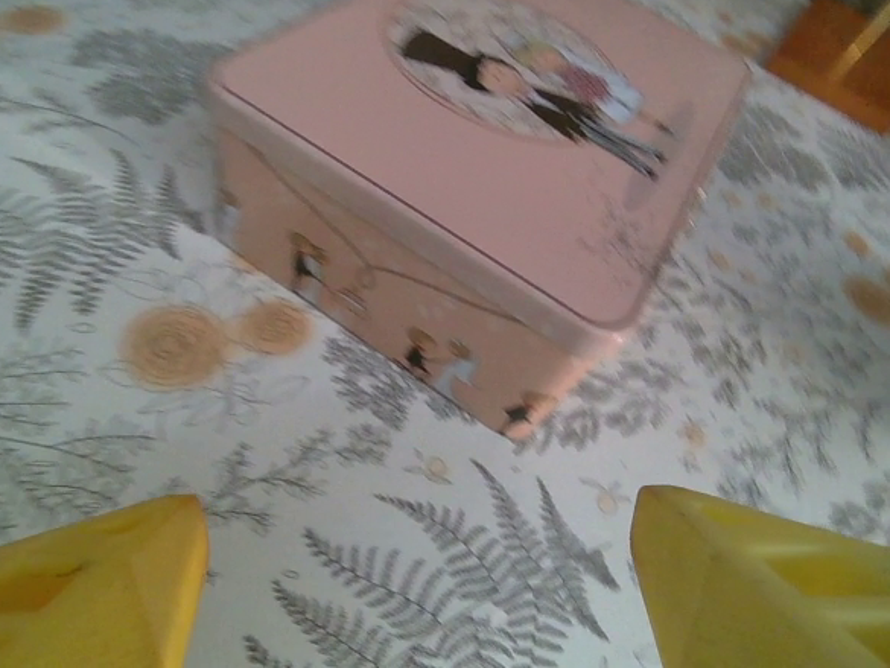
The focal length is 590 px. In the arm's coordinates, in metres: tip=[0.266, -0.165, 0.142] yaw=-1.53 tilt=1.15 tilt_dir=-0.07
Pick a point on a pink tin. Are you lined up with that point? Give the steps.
Pink tin: at (469, 157)
Spot straight below the gripper: (325, 655)
Gap right in the picture ≈ 0.030 m
Gap up in the picture ≈ 0.148 m
Picture right, in the arm's axes = (cos(yaw), sin(yaw)) = (cos(-1.53), sin(-1.53)) = (0.041, -0.999)
Picture up, in the arm's axes = (-sin(yaw), cos(yaw)) = (0.999, 0.041)
Move = gap right × picture right + gap up × picture up = 0.030 × (0.041, -0.999) + 0.148 × (0.999, 0.041) = (0.149, -0.024) m
Target = tip + move = (0.266, -0.165) + (0.149, -0.024) = (0.415, -0.189) m
Distance to move = √(0.149² + (-0.024)²) = 0.151 m
Lined up (within 0.02 m)? 0.151 ≥ 0.02, so no
